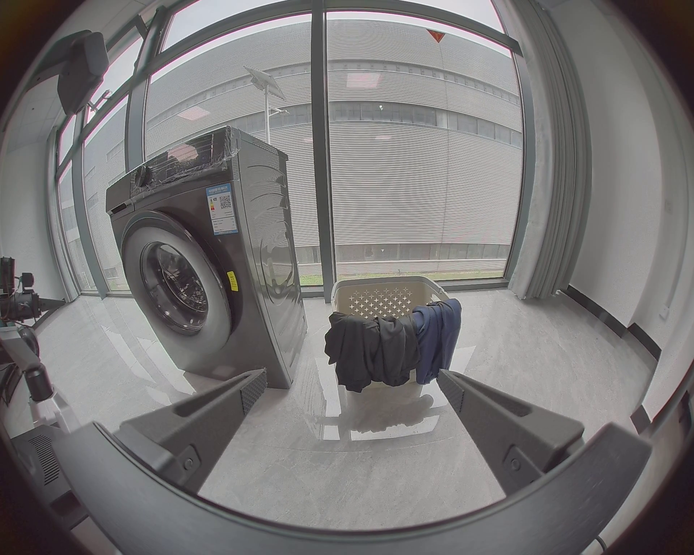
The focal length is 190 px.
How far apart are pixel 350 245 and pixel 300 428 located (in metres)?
1.013

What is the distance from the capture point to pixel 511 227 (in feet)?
3.814

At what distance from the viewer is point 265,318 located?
1.602ft

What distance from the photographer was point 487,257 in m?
1.270

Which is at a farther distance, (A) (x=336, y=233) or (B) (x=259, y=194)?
(A) (x=336, y=233)

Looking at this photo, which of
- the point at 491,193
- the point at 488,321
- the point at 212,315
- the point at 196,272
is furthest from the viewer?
the point at 491,193

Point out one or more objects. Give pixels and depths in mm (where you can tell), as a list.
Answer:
- window (420,145)
- basket (387,292): 738 mm

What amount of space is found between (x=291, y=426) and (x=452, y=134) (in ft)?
5.492

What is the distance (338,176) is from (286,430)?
1.230m

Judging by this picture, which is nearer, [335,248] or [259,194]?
[259,194]

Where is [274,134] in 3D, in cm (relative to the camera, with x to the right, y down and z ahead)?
(-42.2, -82.1, 88.2)

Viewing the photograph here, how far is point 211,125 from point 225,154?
3.520 ft

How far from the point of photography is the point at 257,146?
1.333 feet

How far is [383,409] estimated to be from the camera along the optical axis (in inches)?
22.15

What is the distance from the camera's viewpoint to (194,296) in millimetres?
552

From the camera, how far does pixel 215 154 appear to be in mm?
293

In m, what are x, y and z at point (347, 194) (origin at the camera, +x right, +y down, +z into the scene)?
(-0.002, -0.495, 1.077)

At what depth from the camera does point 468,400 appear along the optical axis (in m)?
0.071
